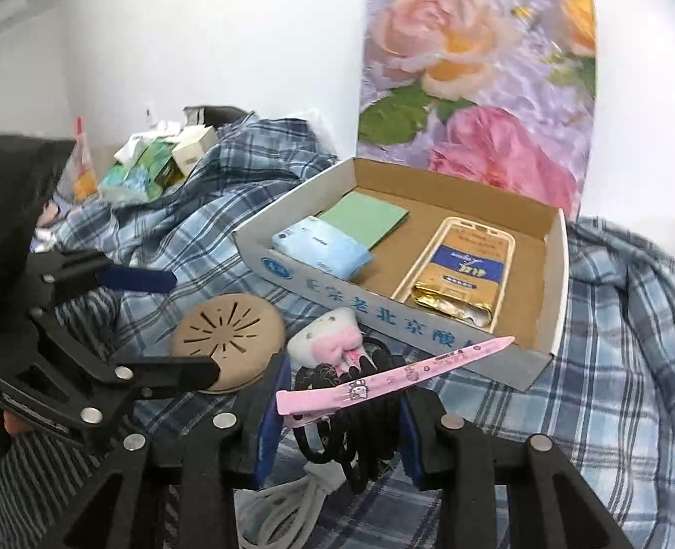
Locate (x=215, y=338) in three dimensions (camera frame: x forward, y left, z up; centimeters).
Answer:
(18.5, 7.9, -4.1)

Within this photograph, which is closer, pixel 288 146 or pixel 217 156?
pixel 217 156

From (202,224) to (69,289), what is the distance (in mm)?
202

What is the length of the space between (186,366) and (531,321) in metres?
0.22

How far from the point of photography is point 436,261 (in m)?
0.21

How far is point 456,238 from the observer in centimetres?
23.3

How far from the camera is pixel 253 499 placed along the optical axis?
4.63 inches

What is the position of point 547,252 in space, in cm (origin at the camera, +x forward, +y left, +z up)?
(23.5, -19.2, 2.1)

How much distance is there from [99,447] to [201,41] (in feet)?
2.54

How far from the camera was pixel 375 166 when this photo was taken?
32.8 cm

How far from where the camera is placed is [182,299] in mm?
242

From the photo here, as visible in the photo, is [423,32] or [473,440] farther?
[423,32]

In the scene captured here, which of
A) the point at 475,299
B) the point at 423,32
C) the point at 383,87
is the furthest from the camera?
the point at 383,87

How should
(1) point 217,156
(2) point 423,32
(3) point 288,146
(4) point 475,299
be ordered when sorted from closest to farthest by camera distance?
(4) point 475,299 → (2) point 423,32 → (1) point 217,156 → (3) point 288,146

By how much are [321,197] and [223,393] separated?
21.8 centimetres

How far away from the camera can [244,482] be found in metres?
0.06

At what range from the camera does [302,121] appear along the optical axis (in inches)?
17.21

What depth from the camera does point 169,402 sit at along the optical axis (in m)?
0.17

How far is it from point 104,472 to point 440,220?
308 mm

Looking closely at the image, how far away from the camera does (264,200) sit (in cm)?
34.3

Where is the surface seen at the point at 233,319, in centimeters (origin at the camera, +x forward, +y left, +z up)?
(19.8, 6.9, -3.0)

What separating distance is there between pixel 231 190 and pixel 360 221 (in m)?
0.20

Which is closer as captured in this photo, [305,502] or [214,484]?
[214,484]
